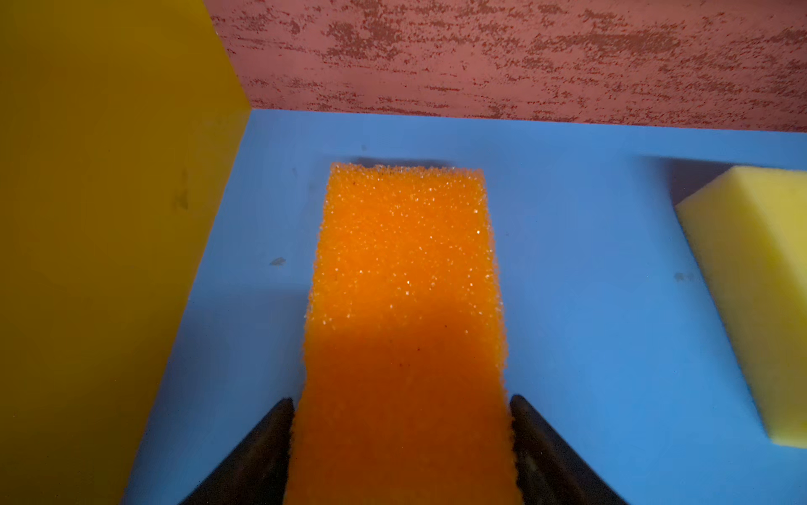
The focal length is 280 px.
Operator: if the hand moves 4 cm straight ahead, does it still fall short of the blue board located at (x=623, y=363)
Robot: No
Operator: Which way must you shift to be aligned with the blue board: left or right? Reply in plain English.
Robot: Right!
Operator: how much left or right till im lined up with the orange-topped sponge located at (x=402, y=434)
Reply in plain English.
Robot: It comes to 0.1 cm right.
Operator: Tell me the distance from the viewpoint to the orange-topped sponge. Reply in plain English.
Robot: 7.3 cm, roughly.
